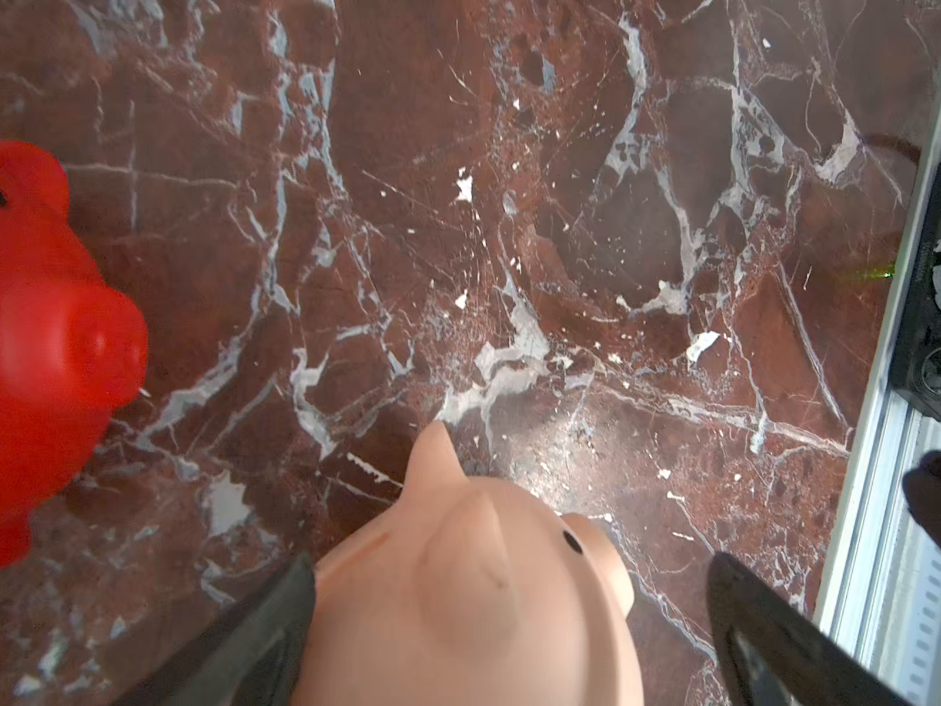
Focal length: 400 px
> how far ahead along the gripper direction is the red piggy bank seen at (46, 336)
1.3 centimeters
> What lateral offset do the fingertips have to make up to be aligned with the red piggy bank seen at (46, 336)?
Left by 9.7 centimeters
